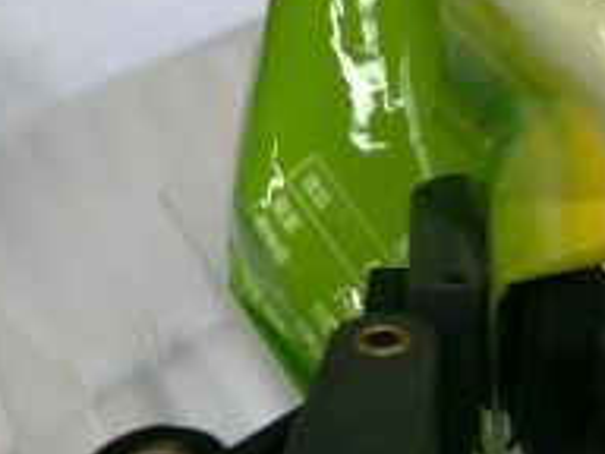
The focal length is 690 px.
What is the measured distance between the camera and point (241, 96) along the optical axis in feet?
0.642

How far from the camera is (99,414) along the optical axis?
0.223 metres

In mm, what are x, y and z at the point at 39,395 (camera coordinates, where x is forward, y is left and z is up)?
(214, 74, -48)

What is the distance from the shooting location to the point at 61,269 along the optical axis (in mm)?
193

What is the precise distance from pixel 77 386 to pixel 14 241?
6.0 cm

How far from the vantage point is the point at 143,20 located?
362mm

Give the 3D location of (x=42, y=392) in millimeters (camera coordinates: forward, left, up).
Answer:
(214, 73, -48)

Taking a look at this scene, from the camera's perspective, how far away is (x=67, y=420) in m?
0.223

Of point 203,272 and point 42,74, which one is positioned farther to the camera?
point 42,74

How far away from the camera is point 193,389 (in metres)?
0.223

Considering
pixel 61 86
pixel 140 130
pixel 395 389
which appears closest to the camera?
pixel 395 389

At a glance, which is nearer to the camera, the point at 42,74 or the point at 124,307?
the point at 124,307

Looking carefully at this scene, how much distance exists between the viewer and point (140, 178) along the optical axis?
7.52 inches

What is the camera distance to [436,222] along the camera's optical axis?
9.2 cm

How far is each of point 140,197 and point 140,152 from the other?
1.3cm

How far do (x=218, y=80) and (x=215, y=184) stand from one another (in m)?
0.031

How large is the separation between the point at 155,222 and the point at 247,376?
58mm
